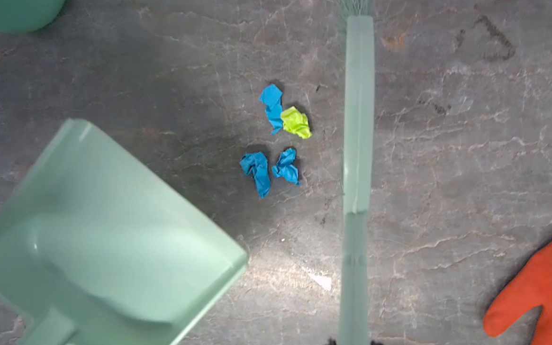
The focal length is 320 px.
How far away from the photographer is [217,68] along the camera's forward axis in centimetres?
31.1

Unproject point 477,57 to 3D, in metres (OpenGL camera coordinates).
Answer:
(0.169, 0.091, -0.240)

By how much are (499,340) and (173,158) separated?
0.354 m

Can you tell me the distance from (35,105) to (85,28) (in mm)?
89

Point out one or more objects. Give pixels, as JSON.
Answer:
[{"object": "mint-green brush", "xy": [357, 155]}]

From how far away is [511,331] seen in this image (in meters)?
0.257

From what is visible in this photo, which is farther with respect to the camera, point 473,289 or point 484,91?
point 473,289

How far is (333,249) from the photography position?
0.301m

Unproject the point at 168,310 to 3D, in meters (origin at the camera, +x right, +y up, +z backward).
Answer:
(-0.080, -0.102, -0.275)

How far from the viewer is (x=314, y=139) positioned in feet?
0.960

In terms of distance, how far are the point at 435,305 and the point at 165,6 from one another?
0.358 m

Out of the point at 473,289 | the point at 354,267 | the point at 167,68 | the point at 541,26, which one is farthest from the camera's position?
the point at 167,68

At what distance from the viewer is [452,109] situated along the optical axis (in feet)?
0.824

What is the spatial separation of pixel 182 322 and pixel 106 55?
0.237 m

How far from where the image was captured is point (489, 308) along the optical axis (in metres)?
0.255

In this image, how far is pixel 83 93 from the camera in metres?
0.355

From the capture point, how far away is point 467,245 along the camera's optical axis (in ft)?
0.855

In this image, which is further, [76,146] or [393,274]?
[393,274]
